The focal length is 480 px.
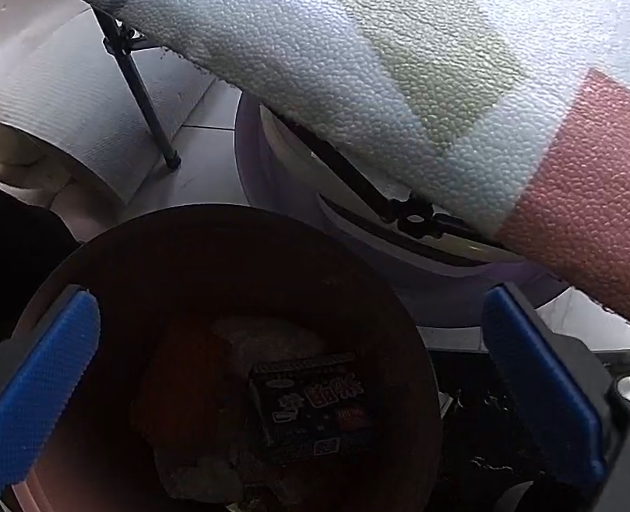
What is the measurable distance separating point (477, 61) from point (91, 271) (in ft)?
0.848

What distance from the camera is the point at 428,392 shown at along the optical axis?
0.828 ft

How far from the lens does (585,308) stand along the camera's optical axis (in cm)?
59.0

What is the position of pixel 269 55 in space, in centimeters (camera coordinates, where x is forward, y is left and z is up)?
(14.2, 1.4, 6.3)

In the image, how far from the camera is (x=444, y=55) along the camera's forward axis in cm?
13.2

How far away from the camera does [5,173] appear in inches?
24.48

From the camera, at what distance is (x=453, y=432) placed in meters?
0.543

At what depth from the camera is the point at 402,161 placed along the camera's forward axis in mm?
131

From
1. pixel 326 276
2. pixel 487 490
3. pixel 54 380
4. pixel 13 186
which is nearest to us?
pixel 54 380

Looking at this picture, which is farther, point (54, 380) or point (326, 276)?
point (326, 276)

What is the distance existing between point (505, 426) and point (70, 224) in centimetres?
63.9

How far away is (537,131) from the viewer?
122 millimetres

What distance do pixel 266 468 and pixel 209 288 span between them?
0.538ft

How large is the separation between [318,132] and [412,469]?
7.56 inches

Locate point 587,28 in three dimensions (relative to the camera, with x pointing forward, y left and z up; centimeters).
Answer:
(13.6, -9.9, 7.5)

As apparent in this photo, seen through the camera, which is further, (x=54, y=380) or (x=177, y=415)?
(x=177, y=415)

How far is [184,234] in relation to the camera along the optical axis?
0.975 ft

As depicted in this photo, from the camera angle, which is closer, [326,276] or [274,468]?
[326,276]

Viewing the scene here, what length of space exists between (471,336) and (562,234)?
0.502 metres

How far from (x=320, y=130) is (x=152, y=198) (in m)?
0.585

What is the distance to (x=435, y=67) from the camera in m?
0.130

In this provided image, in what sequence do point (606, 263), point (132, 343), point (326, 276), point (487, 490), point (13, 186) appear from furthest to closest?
point (13, 186)
point (487, 490)
point (132, 343)
point (326, 276)
point (606, 263)

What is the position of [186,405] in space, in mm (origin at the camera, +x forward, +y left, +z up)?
(394, 108, -134)
